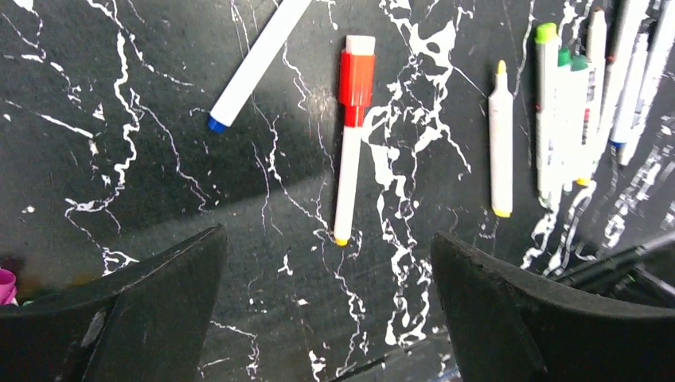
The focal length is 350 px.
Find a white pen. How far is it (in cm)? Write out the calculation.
Position in the image: (636, 68)
Edge pixels: (617, 148), (645, 34)
Apparent size = sqrt((645 - 617)**2 + (148 - 34)**2) = 117 px
Physical size ~ 8.2 cm
Distance = focal length * physical size / apparent size = 350 * 8.2 / 117 = 24.5 cm
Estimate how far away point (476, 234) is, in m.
0.261
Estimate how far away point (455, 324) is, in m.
0.115
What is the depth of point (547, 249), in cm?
30.9
